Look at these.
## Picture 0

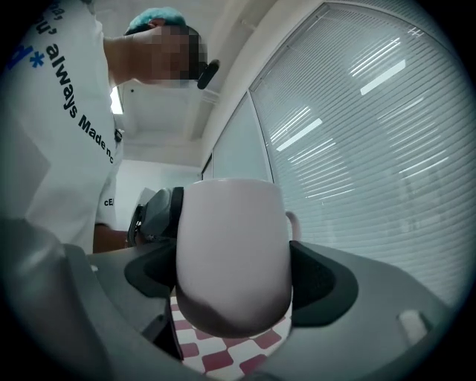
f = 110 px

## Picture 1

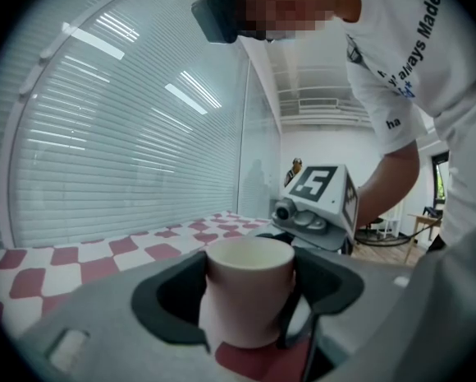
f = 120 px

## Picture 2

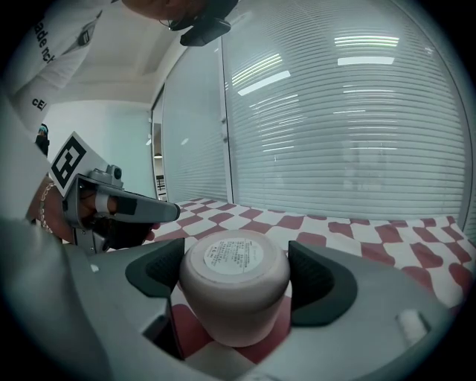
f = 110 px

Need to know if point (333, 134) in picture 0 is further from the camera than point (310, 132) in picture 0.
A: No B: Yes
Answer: A
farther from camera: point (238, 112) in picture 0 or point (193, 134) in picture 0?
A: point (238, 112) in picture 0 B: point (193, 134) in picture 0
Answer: B
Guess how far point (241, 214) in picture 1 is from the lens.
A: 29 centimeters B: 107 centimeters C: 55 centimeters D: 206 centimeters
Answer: B
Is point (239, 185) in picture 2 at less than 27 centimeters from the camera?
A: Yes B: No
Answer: B
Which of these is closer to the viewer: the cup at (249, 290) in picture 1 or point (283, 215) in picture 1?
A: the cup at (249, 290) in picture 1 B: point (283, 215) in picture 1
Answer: A
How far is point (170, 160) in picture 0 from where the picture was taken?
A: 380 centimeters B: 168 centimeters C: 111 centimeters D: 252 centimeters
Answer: D
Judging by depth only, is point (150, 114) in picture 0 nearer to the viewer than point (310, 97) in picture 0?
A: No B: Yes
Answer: A
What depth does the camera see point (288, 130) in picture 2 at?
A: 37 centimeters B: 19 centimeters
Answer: A
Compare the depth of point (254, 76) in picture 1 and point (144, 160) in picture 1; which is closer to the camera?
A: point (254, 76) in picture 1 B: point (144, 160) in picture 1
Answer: B
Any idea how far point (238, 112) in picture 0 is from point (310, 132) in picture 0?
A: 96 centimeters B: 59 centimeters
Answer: A
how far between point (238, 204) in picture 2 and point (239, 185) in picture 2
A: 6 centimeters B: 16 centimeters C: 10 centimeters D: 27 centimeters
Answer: C
